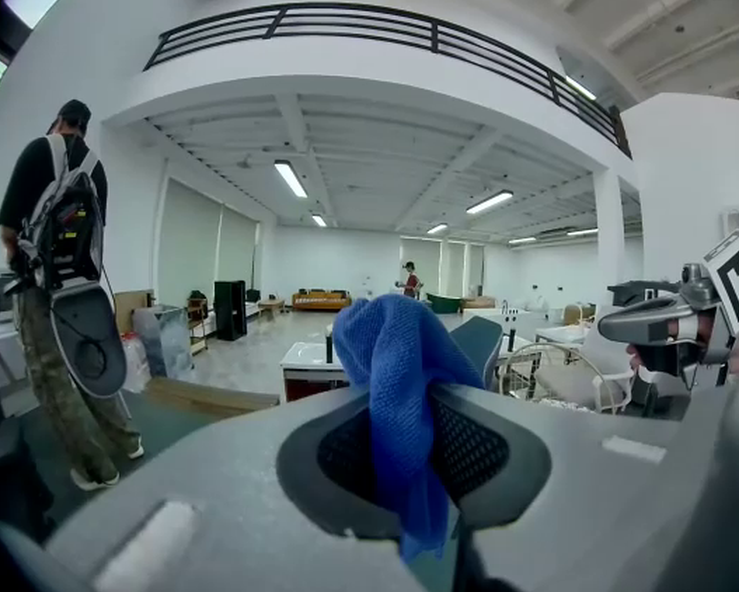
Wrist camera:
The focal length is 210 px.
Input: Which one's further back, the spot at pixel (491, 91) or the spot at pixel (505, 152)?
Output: spot at pixel (505, 152)
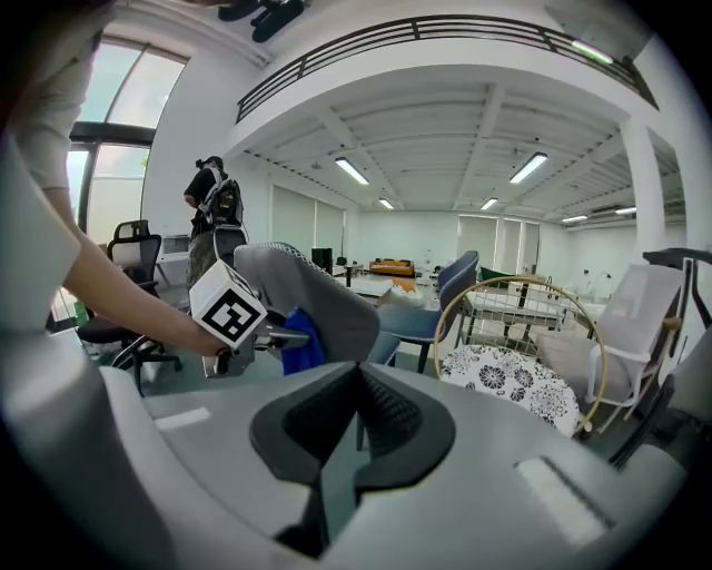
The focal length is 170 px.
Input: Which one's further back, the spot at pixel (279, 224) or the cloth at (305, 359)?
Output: spot at pixel (279, 224)
